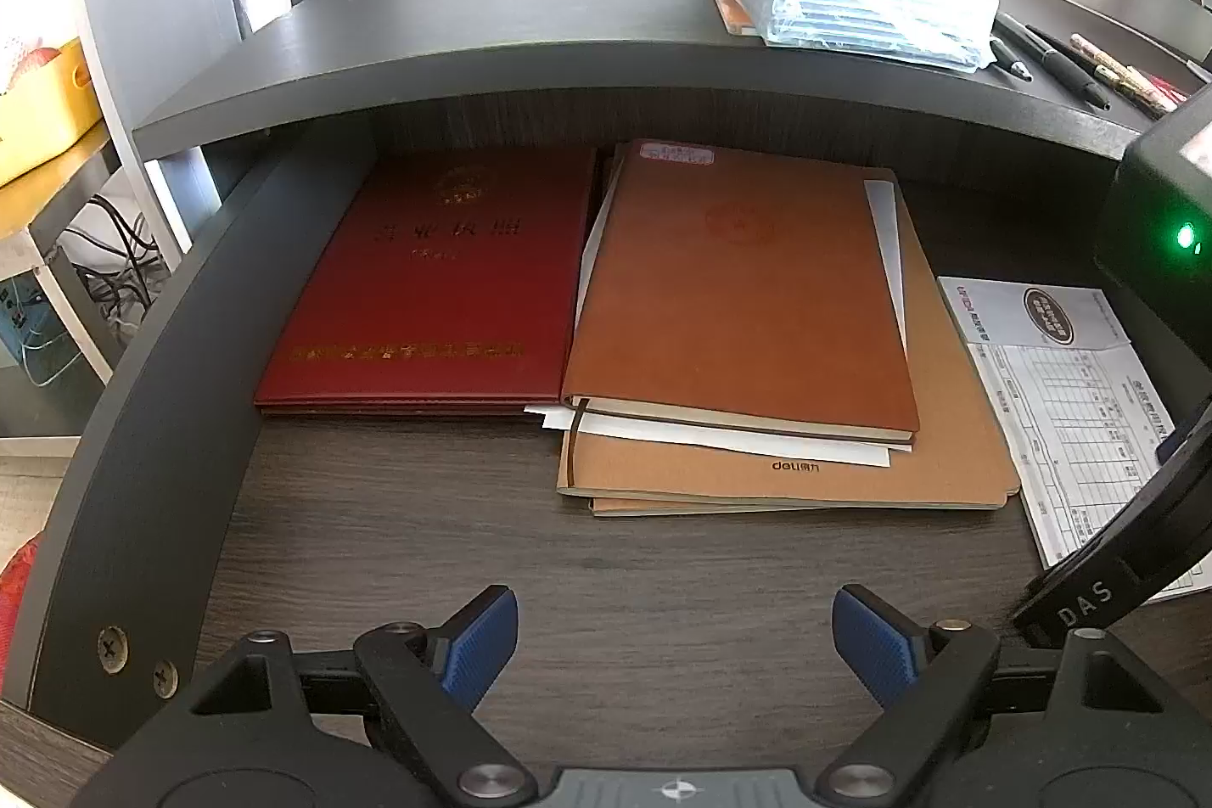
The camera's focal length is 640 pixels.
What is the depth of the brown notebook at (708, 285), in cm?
32.2
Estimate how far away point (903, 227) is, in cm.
36.2
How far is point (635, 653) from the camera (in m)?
0.230
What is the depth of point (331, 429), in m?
0.277
